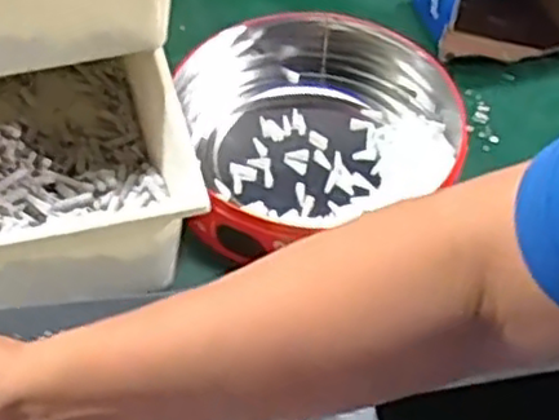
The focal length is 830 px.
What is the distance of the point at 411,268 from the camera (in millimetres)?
329

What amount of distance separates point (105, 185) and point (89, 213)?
1.49 inches

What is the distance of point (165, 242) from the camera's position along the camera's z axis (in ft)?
1.873

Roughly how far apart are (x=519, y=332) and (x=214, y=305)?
11.6 centimetres

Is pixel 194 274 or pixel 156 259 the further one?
pixel 194 274

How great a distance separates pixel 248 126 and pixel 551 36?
31.8 centimetres

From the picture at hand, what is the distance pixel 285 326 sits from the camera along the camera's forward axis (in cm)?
33.8

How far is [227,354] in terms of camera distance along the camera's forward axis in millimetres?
338

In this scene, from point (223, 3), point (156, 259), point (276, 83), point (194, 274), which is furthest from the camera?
point (223, 3)

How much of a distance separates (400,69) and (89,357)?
0.516 metres

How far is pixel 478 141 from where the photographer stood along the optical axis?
727mm

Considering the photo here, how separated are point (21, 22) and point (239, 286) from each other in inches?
12.69

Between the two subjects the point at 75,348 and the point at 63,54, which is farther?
the point at 63,54

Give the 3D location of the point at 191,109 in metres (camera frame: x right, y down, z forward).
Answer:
(-0.078, -0.090, 0.729)

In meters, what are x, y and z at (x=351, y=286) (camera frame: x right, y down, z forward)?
(0.028, 0.030, 0.335)

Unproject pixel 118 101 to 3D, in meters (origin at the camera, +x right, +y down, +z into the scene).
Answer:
(-0.145, -0.098, 0.730)

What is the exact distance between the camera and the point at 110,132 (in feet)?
2.335

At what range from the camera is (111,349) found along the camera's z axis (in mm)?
343

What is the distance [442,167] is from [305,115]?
0.126 meters

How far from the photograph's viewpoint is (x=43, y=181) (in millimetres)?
635

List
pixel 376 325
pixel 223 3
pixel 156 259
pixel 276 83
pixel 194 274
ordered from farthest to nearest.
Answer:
pixel 223 3, pixel 276 83, pixel 194 274, pixel 156 259, pixel 376 325

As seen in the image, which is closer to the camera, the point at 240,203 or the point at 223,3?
the point at 240,203

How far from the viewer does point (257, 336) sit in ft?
1.110
